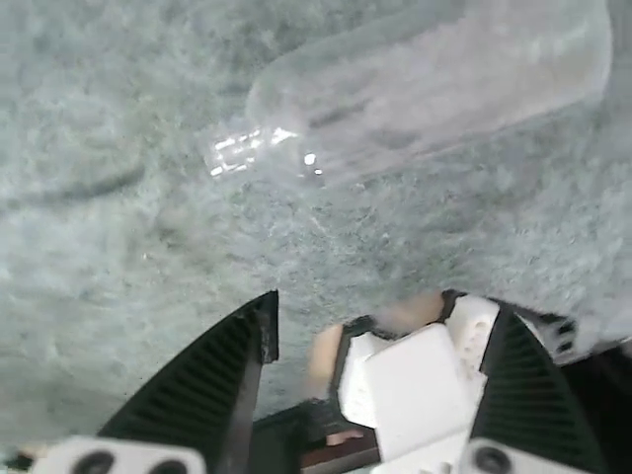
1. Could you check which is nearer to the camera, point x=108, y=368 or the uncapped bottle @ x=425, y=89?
uncapped bottle @ x=425, y=89
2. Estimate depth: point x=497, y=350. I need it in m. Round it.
0.11
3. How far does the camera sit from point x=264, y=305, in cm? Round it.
13
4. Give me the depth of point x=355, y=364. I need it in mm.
222
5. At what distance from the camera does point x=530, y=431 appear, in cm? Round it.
8
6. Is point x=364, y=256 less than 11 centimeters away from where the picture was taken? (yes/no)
no
